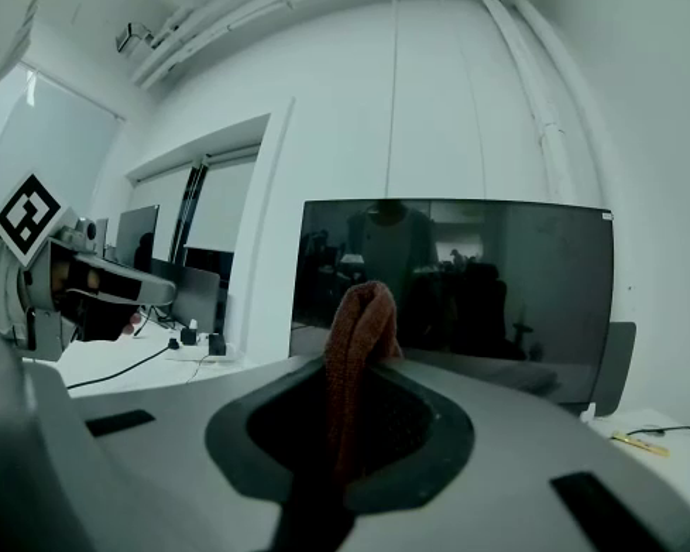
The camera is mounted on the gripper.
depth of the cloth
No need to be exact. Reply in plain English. I'd estimate 10 centimetres.
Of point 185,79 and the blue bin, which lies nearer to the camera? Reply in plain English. I don't see the blue bin anywhere in the frame.
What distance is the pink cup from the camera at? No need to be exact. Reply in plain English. I can't tell, because I don't see any pink cup.
